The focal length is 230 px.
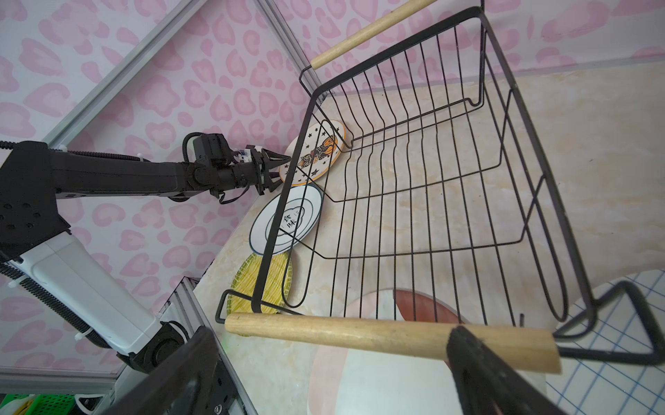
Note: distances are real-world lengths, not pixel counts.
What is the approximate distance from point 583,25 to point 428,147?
10.66 inches

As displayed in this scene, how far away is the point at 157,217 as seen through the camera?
626 millimetres

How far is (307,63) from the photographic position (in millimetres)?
776

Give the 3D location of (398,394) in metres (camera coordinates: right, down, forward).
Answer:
(0.085, 0.217, 0.291)

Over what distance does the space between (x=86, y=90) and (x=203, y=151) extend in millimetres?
256

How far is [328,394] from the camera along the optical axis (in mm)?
333

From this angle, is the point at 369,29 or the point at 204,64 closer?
the point at 369,29

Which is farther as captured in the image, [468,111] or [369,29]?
[468,111]

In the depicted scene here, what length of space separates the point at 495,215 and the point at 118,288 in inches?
22.72

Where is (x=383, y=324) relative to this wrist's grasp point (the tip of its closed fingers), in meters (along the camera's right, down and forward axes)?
(0.032, 0.013, 0.041)

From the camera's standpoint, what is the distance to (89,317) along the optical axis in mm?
328

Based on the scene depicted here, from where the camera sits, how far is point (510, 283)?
0.29 meters

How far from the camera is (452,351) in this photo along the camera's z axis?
8.6 centimetres

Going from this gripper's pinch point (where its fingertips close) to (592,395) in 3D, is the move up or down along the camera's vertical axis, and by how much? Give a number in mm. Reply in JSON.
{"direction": "down", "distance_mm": 109}

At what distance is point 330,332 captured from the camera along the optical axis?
154 mm

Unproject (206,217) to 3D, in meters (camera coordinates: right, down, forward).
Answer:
(-0.378, 0.023, 0.710)

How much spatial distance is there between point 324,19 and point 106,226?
0.73 m

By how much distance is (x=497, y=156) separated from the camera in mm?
376

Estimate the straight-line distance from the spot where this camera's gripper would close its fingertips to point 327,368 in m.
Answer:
0.31

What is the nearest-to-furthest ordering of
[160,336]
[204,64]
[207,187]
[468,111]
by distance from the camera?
1. [160,336]
2. [468,111]
3. [207,187]
4. [204,64]

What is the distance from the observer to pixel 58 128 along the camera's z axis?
0.45m

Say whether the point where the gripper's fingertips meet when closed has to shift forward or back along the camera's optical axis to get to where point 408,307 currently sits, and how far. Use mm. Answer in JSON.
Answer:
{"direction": "forward", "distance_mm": 239}

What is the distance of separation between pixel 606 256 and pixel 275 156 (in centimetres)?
60.6

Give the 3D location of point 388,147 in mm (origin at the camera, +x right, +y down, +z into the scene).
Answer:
(128, -128, 519)

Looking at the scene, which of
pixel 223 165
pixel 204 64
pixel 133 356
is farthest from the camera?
pixel 204 64

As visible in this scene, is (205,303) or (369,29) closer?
(369,29)

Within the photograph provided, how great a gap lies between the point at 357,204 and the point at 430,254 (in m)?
0.18
